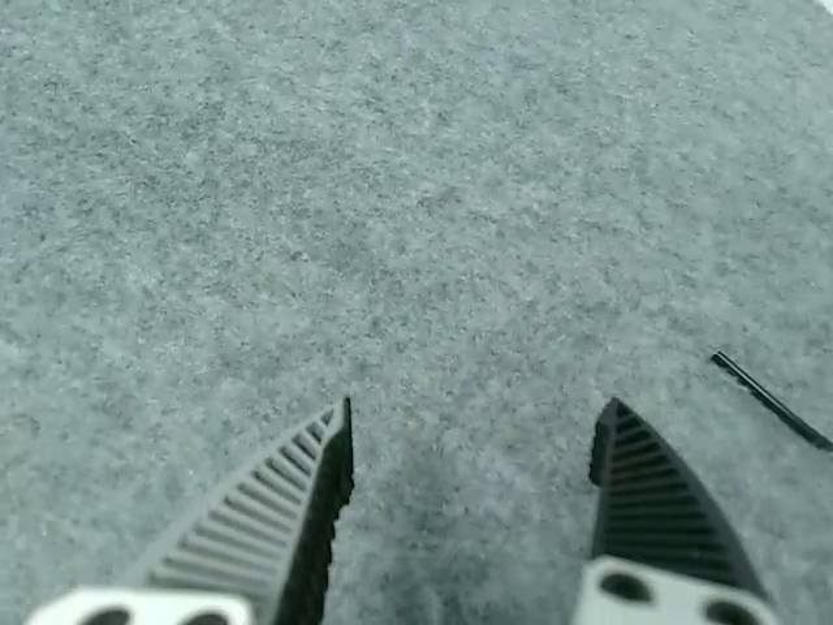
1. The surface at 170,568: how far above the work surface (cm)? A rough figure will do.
9 cm.
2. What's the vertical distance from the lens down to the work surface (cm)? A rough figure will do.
18 cm.
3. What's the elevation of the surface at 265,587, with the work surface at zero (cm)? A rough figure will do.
9 cm.
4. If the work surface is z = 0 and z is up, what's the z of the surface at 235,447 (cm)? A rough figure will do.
0 cm.
